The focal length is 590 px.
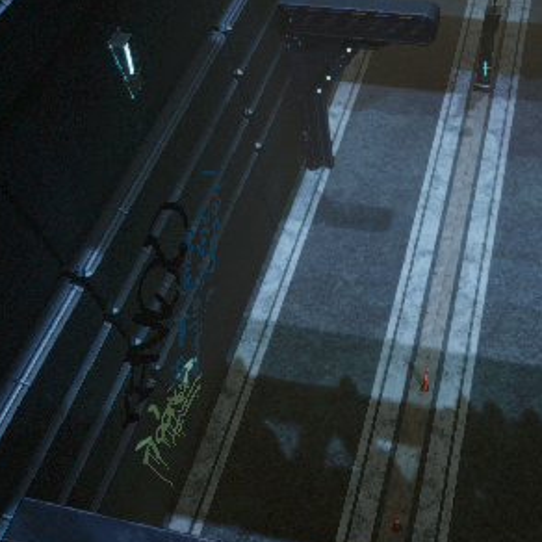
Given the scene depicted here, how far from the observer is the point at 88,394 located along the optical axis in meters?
9.32

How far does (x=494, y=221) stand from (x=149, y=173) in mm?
9748

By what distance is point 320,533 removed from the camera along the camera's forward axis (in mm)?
11667

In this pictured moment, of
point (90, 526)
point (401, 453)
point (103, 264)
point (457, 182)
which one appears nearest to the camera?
point (90, 526)

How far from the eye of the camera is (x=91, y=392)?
370 inches

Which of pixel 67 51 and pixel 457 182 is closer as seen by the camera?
pixel 67 51

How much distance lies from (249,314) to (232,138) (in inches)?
174

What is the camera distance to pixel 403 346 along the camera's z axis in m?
14.0

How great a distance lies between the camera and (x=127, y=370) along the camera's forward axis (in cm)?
1028

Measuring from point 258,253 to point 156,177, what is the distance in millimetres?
5746

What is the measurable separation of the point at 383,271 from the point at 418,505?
6.21m

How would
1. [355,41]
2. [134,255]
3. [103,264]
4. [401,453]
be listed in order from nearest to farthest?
[103,264] → [134,255] → [401,453] → [355,41]

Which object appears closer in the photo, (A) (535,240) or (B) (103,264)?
(B) (103,264)

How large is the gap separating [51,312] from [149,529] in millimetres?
3253

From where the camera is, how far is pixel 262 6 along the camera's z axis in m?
13.7

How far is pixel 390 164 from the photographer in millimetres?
17852

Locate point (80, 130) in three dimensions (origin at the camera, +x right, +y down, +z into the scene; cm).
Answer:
(-248, -183, 898)

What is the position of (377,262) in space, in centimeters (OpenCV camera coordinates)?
(291, -18, 1570)

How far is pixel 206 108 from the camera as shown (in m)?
11.9

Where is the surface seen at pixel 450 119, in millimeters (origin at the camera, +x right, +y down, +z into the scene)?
(5675, -4647, 18594)

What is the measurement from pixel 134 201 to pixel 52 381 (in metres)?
3.05

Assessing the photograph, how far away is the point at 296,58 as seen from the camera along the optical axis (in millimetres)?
15431

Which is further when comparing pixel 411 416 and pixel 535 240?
pixel 535 240
